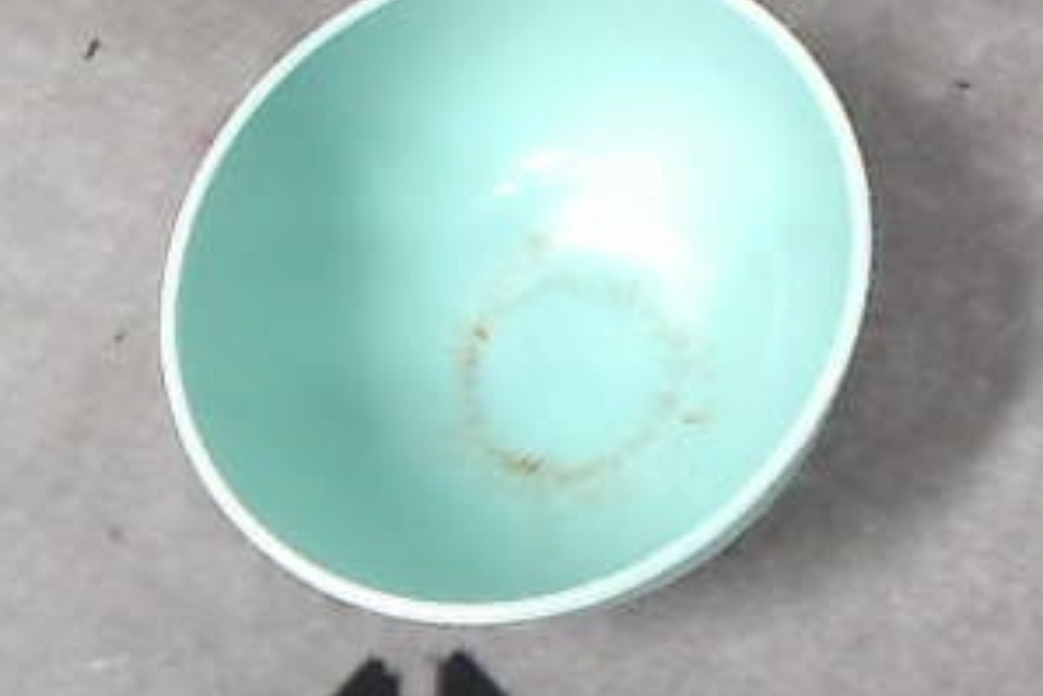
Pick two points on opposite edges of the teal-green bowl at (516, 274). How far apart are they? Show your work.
Real size ≈ 12.4 cm
Edge pixels: (166, 283), (866, 283)
Size in the image = 866 - 166 = 700 px
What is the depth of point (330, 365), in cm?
30.8
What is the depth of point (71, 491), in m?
0.334
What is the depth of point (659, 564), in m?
0.241
